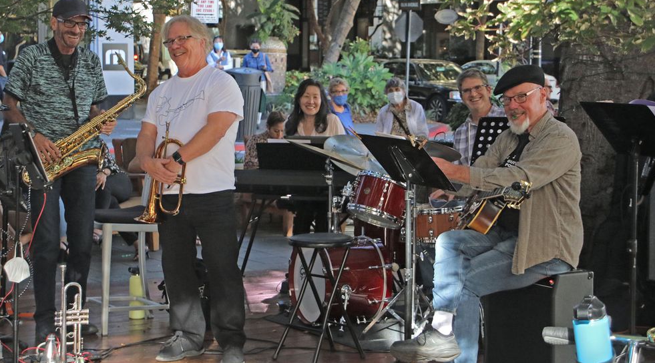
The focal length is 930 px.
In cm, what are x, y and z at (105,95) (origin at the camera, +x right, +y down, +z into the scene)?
(-135, -52, 561)

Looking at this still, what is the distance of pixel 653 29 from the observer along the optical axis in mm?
3095

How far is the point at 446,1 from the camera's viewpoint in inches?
159

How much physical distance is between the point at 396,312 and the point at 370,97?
1483cm

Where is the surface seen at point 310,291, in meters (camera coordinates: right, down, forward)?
(-0.11, 0.72, 6.05)

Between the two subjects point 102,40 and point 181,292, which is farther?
point 102,40

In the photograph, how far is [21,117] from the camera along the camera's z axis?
16.8 ft

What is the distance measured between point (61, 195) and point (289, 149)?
158cm

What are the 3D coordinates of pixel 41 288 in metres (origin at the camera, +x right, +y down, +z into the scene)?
(-1.58, 0.59, 5.15)

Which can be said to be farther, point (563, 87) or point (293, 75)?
point (293, 75)

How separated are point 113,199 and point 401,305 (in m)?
2.84

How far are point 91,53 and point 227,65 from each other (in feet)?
48.4

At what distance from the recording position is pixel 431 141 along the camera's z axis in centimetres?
465

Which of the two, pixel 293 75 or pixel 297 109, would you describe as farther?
pixel 293 75

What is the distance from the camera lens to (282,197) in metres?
5.91

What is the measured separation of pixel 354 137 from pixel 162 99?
110cm

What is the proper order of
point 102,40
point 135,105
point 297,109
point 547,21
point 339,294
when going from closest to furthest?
point 547,21 < point 339,294 < point 297,109 < point 102,40 < point 135,105

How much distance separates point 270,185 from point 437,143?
1.60 meters

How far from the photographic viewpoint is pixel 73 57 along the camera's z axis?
17.5 feet

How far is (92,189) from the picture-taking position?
5.35 metres

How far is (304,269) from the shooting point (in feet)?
18.0

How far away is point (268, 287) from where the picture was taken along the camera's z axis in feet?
24.1

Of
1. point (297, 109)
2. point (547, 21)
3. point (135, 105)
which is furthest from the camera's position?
point (135, 105)
